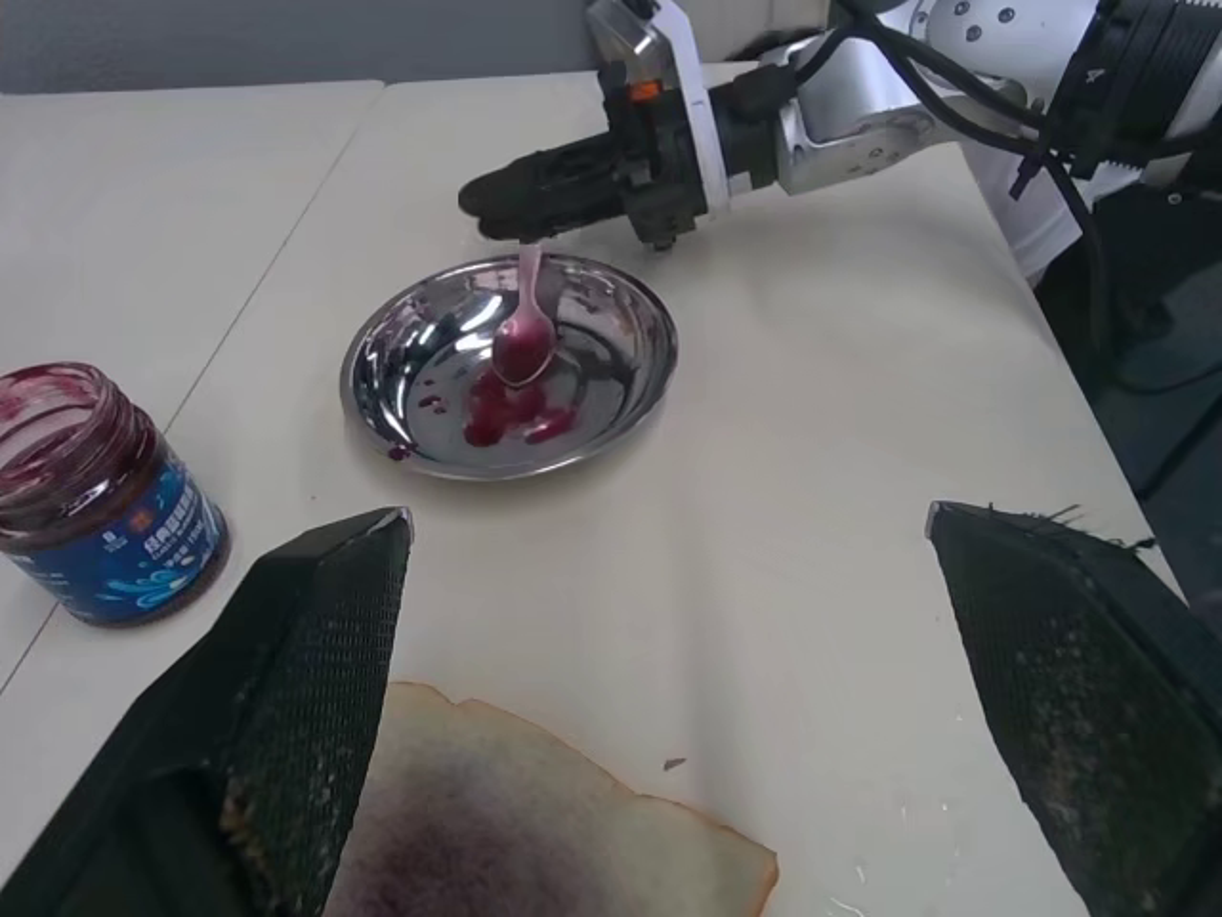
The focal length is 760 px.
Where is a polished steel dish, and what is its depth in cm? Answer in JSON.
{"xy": [422, 390], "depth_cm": 33.0}
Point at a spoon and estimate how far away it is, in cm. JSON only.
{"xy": [524, 344], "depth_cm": 33.2}
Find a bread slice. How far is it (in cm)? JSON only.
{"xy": [485, 820], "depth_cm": 20.0}
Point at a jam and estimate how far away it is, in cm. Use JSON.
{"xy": [107, 520], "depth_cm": 23.0}
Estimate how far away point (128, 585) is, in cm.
24.8
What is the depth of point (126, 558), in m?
0.241
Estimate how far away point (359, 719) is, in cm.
8.2
